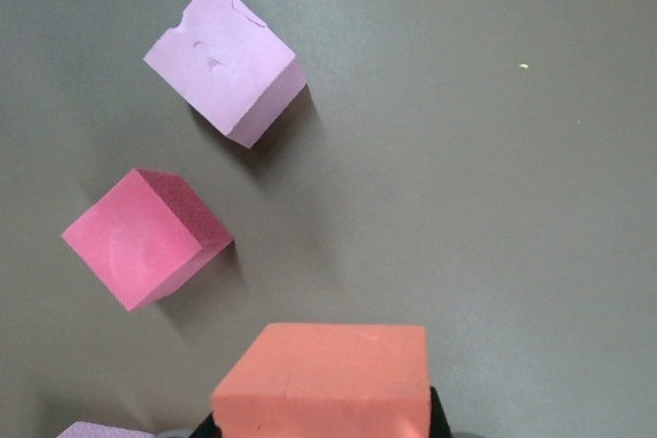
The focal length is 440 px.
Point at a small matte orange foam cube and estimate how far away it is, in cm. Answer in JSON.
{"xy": [323, 406], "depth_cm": 11.8}
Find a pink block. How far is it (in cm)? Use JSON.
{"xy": [222, 60], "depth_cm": 24.1}
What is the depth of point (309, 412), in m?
0.119
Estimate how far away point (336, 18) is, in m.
0.295
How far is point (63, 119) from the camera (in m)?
0.302
